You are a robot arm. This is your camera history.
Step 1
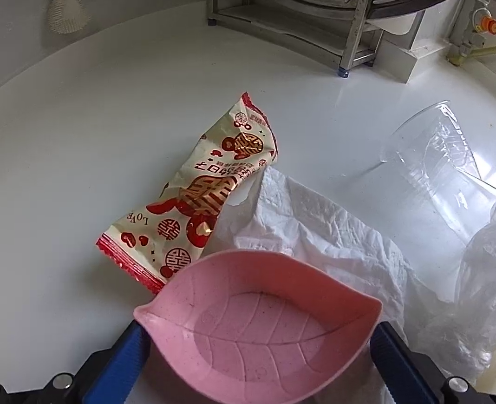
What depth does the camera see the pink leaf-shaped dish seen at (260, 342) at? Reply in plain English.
About 11.0 cm.
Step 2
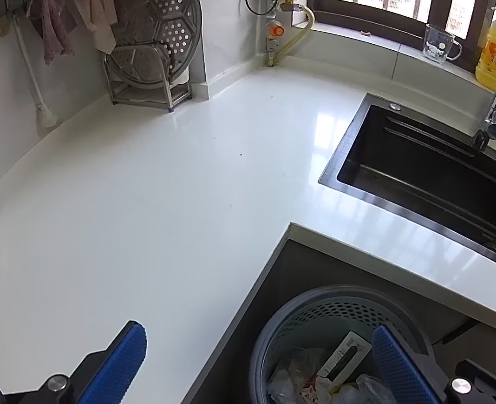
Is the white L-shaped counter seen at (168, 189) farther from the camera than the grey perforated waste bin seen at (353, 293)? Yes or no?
yes
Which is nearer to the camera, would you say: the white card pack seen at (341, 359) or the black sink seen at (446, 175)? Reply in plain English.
The white card pack is closest.
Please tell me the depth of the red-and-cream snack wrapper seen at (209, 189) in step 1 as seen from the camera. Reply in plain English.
12.8 cm from the camera.
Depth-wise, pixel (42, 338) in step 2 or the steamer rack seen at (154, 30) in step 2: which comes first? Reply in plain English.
Going with pixel (42, 338) in step 2.
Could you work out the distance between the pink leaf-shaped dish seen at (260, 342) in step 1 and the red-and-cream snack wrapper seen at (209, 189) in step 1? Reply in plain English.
Roughly 7.1 cm in a straight line.
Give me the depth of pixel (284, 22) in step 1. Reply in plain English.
About 30.8 cm.
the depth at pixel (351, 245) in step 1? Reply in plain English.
Estimated at 13.3 cm.
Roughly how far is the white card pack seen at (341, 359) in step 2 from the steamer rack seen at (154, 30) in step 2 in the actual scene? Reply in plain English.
About 76.3 cm.
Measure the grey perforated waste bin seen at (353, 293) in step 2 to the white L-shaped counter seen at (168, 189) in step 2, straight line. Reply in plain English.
Roughly 32.4 cm in a straight line.
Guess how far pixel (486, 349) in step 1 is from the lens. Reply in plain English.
Looks like 7.6 cm.
